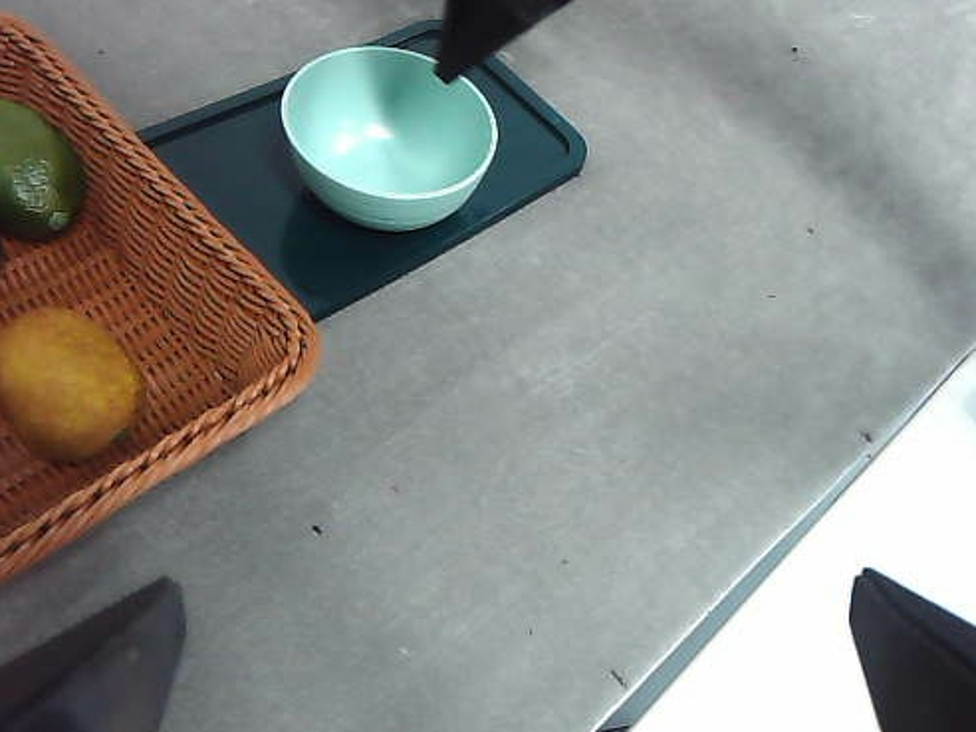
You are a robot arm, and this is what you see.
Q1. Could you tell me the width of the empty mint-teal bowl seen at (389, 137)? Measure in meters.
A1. Something like 0.12 meters.

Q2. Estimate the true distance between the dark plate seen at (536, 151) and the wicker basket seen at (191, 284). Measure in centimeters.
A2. 25 centimeters

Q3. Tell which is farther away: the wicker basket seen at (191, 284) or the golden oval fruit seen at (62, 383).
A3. The wicker basket is more distant.

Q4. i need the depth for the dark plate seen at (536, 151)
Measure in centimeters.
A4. Somewhere near 60 centimeters.

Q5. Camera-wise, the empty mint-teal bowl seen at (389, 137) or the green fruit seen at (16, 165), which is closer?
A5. It's the green fruit.

